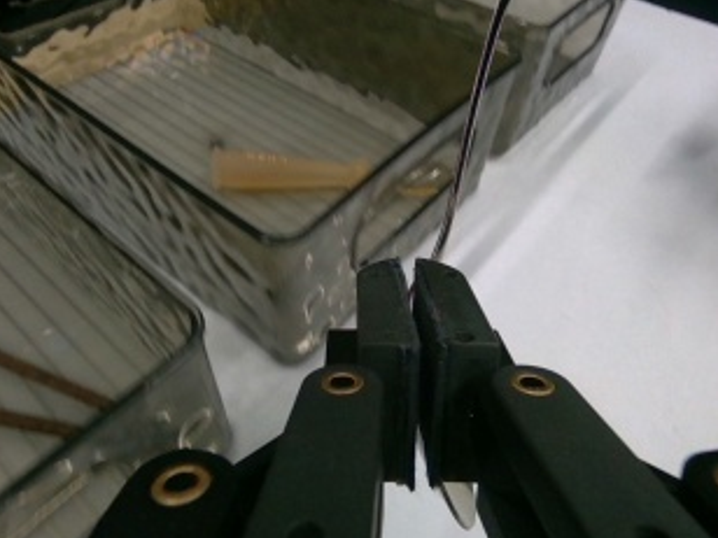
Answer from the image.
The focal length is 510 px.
In this picture, how far from the camera is the spot at (644,262)?
[A] 10.0 inches
[B] 29.0 inches
[C] 49.6 inches
[D] 17.0 inches
A
Tell me: the spot at (600,182) or the spot at (623,78), which is nearer the camera?
[A] the spot at (623,78)
[B] the spot at (600,182)
B
depth from camera for the spot at (425,66)
[A] 20.1 inches
[B] 10.2 inches
[C] 5.2 inches
B
What's the distance between the spot at (176,357) and the spot at (523,413)?
[A] 3.4 inches
[B] 2.1 inches
[C] 1.2 inches
A
For the log: distance between the spot at (644,262) and the spot at (623,78)?
[A] 10.1 inches
[B] 7.0 inches
[C] 4.9 inches
B
How far does the spot at (425,66) sit from the spot at (600,182)?
[A] 4.8 inches
[B] 2.2 inches
A
